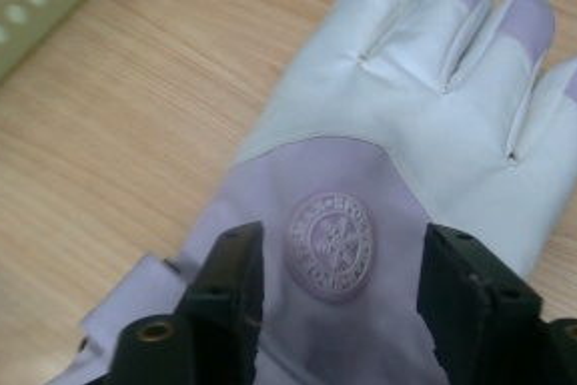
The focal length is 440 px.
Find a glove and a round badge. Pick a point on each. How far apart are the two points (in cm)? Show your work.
Glove: at (411, 135), depth ≈ 12.5 cm
Round badge: at (331, 235), depth ≈ 10.9 cm
Gap across the image ≈ 3.8 cm
Depth gap = 12.5 - 10.9 = 1.6 cm
Distance = √(gap across the image² + depth gap²) = √(3.8² + 1.6²) = 4.1 cm
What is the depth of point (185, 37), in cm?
24.5
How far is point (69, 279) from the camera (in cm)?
19.9
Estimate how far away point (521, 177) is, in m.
0.130
